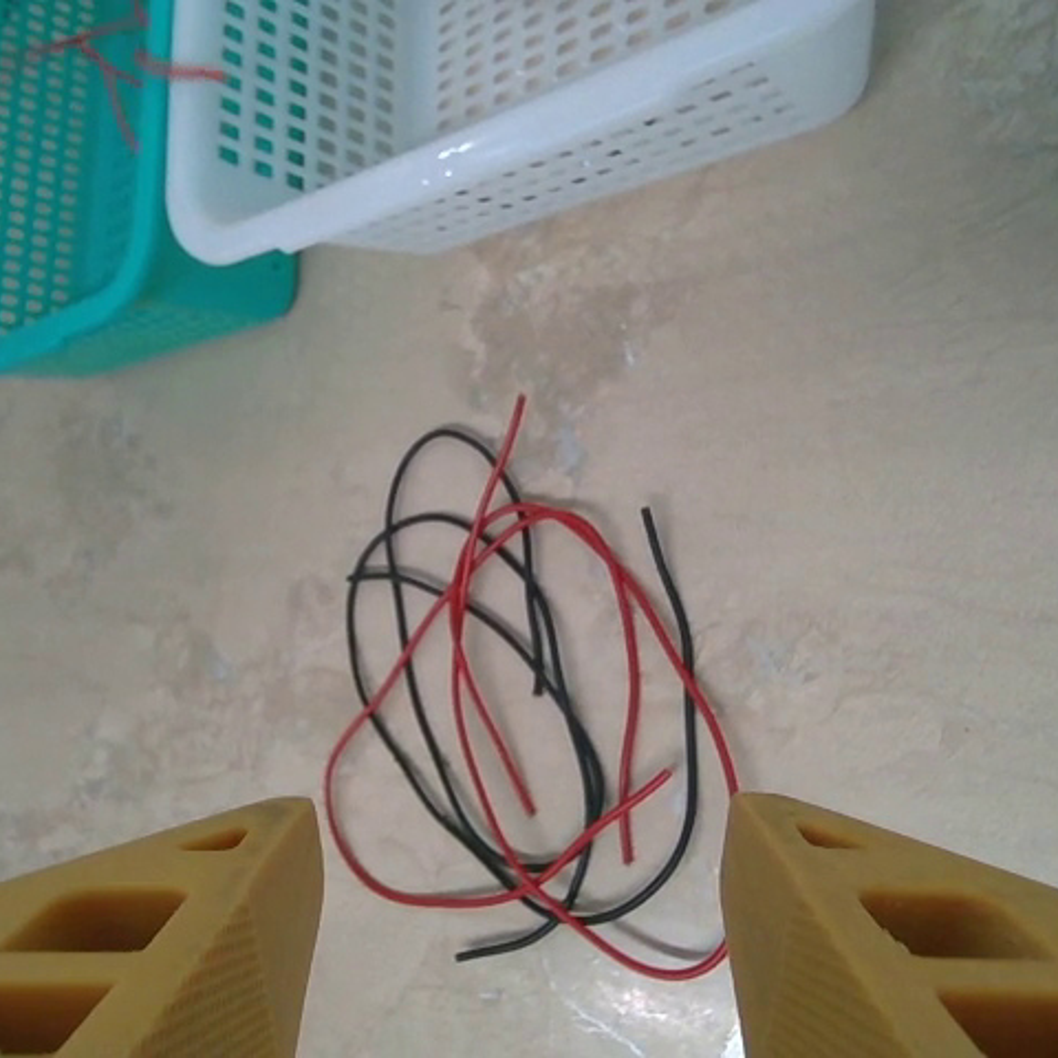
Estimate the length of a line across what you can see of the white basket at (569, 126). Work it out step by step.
Physical size ~ 22.8 cm
Opposite edges: (170, 131), (801, 131)
Size in the image = 801 - 170 = 631 px
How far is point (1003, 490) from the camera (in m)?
0.249
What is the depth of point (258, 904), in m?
0.075
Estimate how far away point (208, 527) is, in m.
0.455
